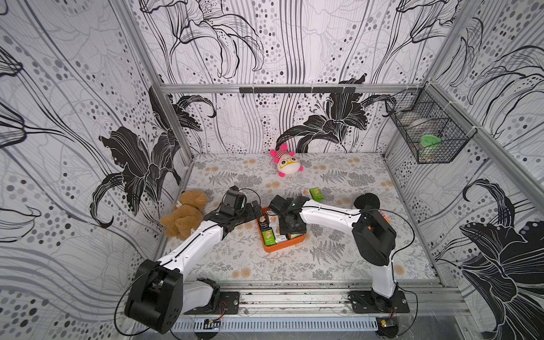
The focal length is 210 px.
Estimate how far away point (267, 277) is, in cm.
81.3
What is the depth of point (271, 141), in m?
1.21
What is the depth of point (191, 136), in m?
1.17
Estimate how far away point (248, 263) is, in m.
0.85
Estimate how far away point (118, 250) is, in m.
0.73
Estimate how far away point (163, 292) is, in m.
0.40
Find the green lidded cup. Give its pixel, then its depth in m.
(428, 145), 0.734 m
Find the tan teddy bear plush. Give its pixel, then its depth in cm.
(191, 201), 93.0 cm
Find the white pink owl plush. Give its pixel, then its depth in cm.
(287, 163), 109.8 cm
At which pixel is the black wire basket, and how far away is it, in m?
(434, 131), 0.825 m
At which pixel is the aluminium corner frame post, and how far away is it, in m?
(167, 108), 0.995 m
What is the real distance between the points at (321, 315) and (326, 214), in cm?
41.5
